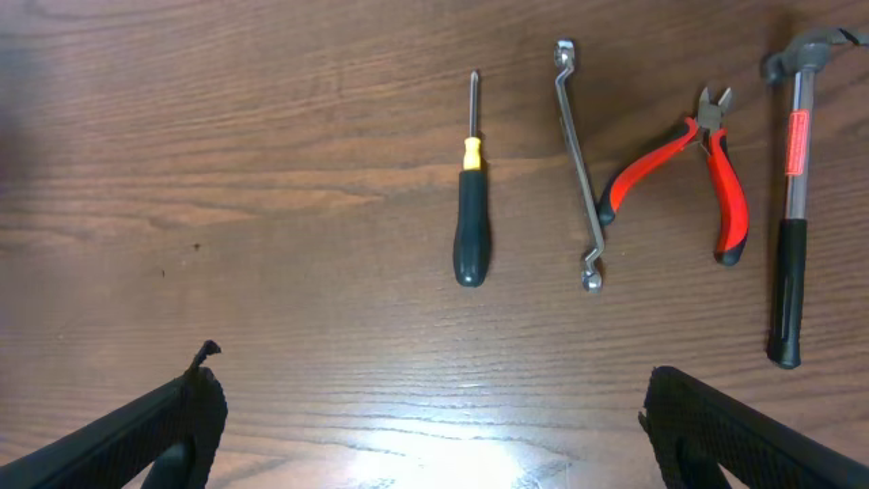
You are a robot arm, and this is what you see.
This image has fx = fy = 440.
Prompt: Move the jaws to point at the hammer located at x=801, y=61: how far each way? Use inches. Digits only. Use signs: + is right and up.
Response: (7.7, 2.4)

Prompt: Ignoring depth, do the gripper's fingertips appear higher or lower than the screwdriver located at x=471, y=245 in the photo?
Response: lower

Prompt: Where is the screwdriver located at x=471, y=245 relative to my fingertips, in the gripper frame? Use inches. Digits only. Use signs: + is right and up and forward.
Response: (1.0, -1.9, 7.3)

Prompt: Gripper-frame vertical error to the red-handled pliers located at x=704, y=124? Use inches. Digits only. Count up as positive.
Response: 1.0

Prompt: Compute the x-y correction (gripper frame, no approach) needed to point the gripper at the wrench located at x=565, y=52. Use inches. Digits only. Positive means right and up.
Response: (3.4, 2.6)

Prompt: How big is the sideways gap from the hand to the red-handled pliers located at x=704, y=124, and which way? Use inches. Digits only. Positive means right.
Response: 6.4

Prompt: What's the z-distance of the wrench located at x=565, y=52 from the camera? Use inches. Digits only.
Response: 11.3

